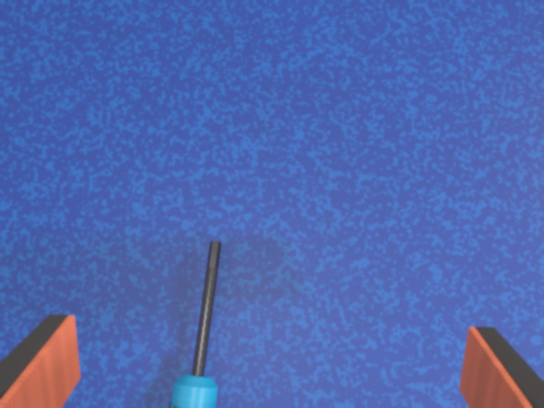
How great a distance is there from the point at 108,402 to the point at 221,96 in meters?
0.13

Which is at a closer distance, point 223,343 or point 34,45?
point 223,343

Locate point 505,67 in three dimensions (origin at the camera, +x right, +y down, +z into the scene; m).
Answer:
(0.100, -0.059, 0.215)

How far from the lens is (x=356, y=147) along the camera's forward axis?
0.21m

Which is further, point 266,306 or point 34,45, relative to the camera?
point 34,45

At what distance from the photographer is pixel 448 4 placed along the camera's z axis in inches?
8.76

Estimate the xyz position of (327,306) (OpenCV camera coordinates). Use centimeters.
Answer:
(2.1, 3.9, 19.0)

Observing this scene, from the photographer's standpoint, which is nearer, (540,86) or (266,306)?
(266,306)

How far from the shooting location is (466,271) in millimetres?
194

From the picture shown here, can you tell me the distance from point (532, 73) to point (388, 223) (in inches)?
3.67

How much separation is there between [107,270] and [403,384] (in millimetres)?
119

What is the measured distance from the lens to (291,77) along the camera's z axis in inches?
8.38

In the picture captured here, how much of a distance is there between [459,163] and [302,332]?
3.68 inches

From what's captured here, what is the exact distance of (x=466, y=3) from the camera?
22.3 cm

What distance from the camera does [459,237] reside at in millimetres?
197

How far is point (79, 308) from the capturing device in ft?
0.62

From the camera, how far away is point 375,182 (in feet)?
0.66
